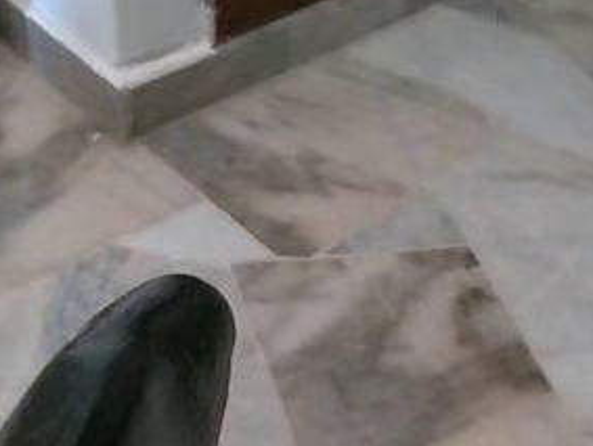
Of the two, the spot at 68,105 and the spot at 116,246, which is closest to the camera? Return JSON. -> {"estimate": "spot at 116,246"}
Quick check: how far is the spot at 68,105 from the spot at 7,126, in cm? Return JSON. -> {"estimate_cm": 8.8}
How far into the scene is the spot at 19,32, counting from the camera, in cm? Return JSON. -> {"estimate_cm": 123.0}
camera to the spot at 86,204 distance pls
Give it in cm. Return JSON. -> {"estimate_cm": 107.5}
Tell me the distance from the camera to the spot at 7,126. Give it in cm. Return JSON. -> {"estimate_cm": 115.6}
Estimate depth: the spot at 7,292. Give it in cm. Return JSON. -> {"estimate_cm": 96.7}
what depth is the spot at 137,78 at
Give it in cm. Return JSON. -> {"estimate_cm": 111.5}
